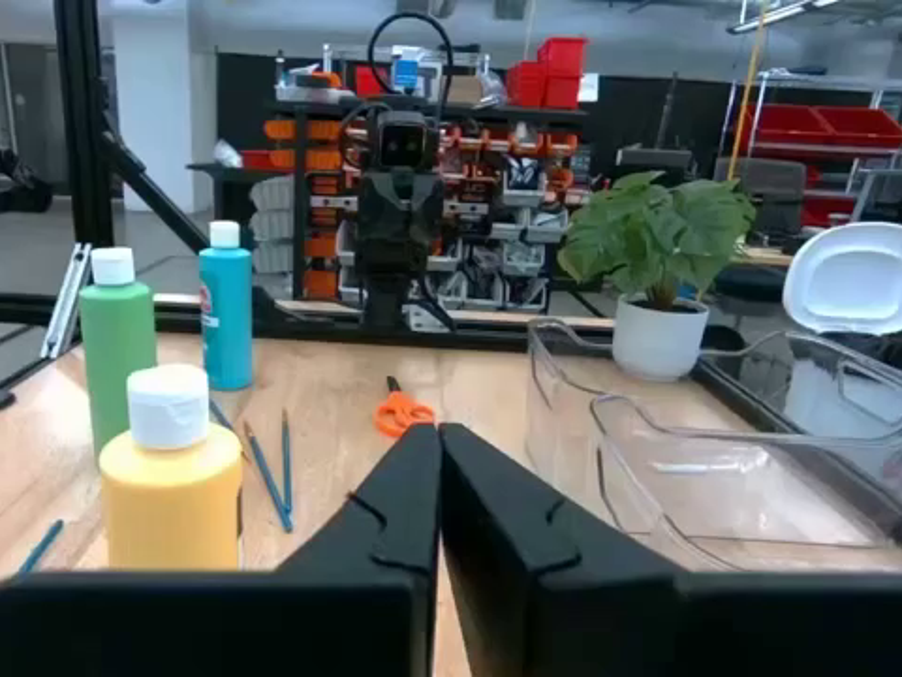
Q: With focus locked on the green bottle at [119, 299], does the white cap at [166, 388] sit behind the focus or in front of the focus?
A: in front of the focus
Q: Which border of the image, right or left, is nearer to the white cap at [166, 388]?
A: left
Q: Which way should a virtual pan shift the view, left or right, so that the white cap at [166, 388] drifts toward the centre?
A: left
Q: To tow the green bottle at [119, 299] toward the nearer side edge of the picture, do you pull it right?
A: no
